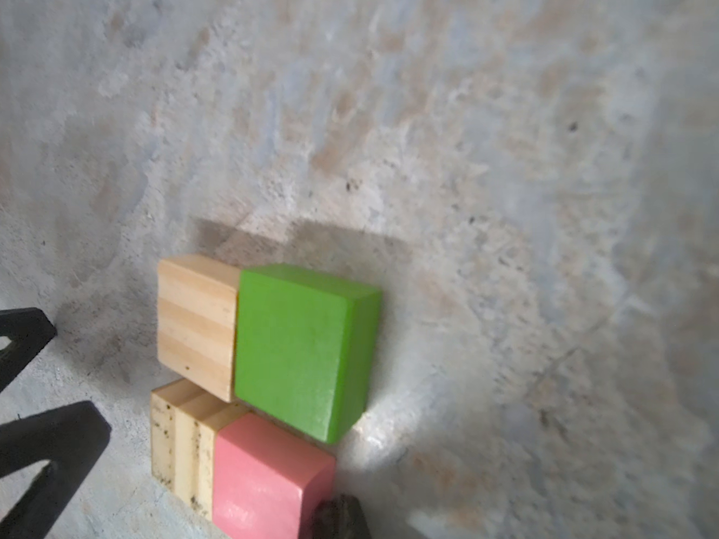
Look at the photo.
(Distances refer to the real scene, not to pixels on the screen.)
The spot at (407,334) and the spot at (302,106) sit about 5.5 cm from each other.
The estimated distance from the spot at (433,246) to the spot at (27,113) is 18.0 cm.
The scene depth at the spot at (433,246) is 7.6 cm.
The estimated distance from the spot at (189,291) to the spot at (619,500) is 10.0 cm.
Looking through the camera, the spot at (27,113) is about 15.1 cm away.
Of the spot at (302,106) and the spot at (619,500), the camera is closer to the spot at (619,500).
In camera coordinates, the spot at (189,291) has a depth of 9.2 cm.
Looking through the camera, the spot at (407,334) is about 8.0 cm away.
